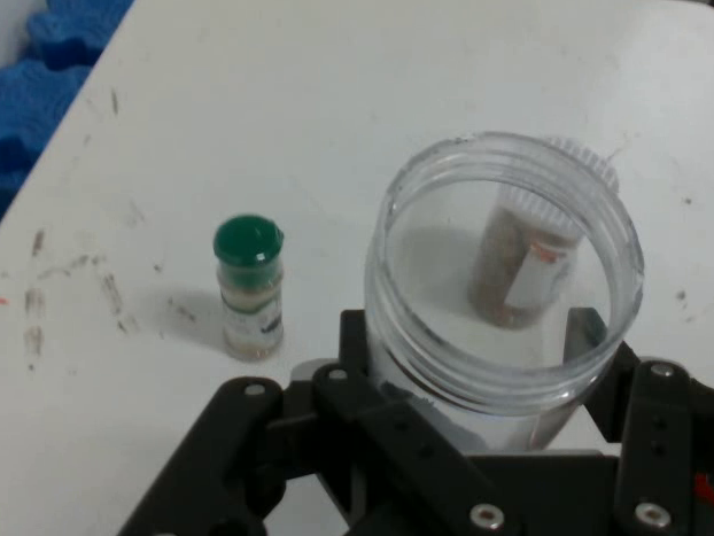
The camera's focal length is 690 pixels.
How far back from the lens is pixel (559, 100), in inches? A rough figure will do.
~24 in

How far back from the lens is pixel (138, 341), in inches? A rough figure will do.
~17 in

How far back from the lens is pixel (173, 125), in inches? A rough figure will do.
~22 in

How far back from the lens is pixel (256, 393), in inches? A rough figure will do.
~6 in

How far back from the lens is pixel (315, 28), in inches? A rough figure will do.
~26 in

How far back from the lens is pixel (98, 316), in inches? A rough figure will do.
~18 in

